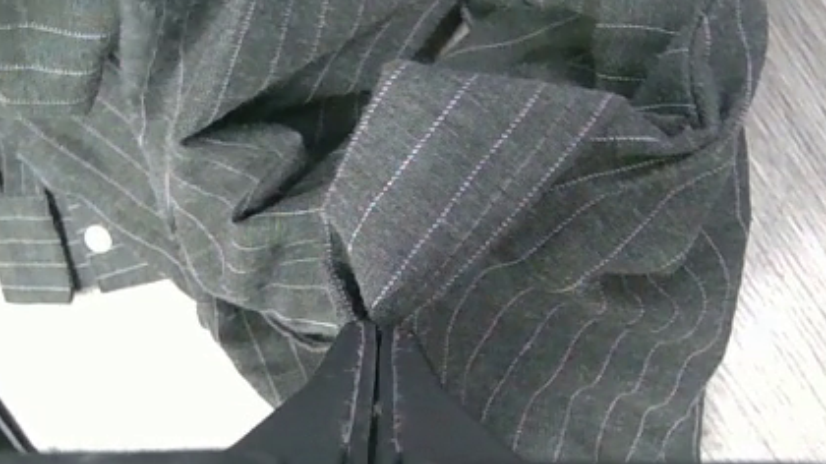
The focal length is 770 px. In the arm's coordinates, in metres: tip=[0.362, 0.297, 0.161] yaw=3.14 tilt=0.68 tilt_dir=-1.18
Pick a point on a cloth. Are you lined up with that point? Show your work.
Cloth: at (170, 0)
Where the gripper would land if lowered straight down: (503, 203)
Offset right in the picture ≈ -0.061 m
Offset up in the picture ≈ 0.065 m
Picture right, in the arm's axes = (cos(yaw), sin(yaw)) = (cos(3.14), sin(3.14)) = (-1.000, 0.002)
Picture up, in the arm's axes = (-sin(yaw), cos(yaw)) = (-0.002, -1.000)
Move = offset right × picture right + offset up × picture up = -0.061 × (-1.000, 0.002) + 0.065 × (-0.002, -1.000) = (0.061, -0.065) m
Goal = tip + move = (0.362, 0.297) + (0.061, -0.065) = (0.423, 0.232) m
Distance to move = √(0.061² + (-0.065)²) = 0.089 m
Lined up (within 0.02 m)? 0.089 ≥ 0.02, so no
